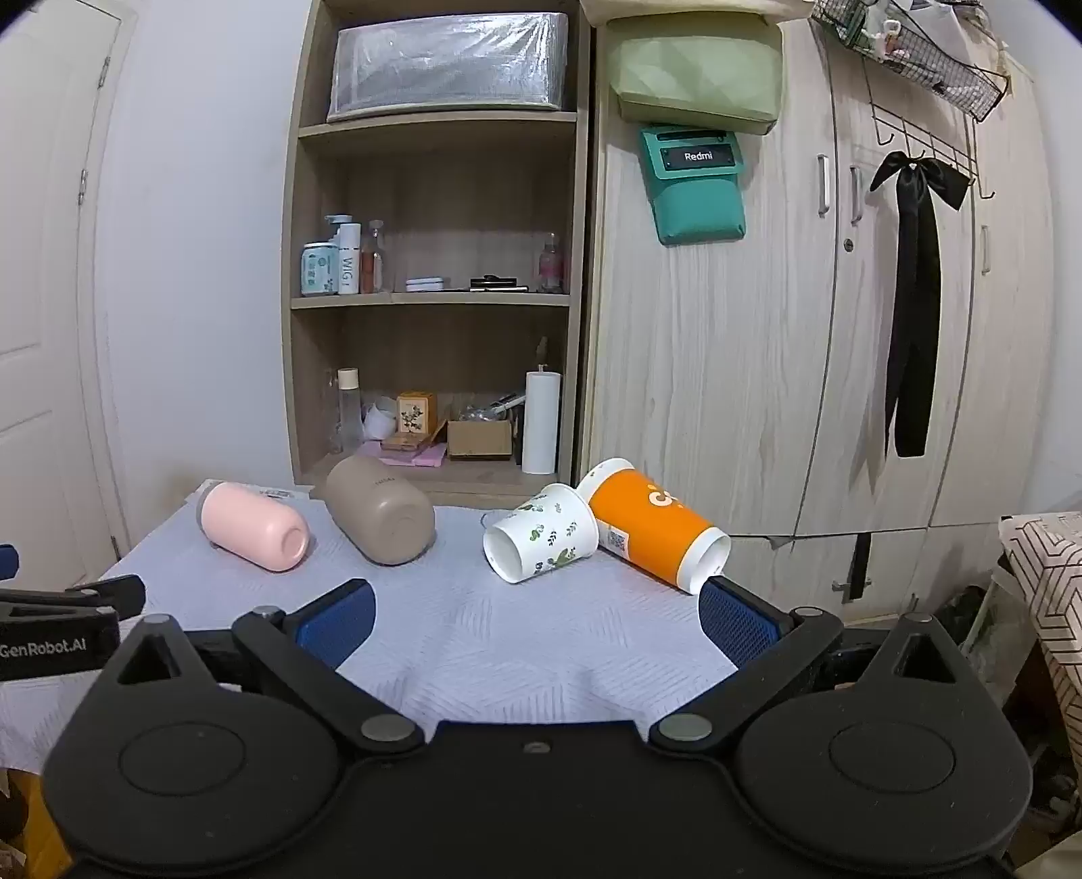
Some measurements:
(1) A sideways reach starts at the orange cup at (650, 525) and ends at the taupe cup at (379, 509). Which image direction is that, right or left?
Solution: left
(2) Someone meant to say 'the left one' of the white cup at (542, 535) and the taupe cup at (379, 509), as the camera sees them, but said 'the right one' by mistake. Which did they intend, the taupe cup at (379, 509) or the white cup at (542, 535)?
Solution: the taupe cup
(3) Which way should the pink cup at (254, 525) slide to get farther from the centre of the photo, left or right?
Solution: left
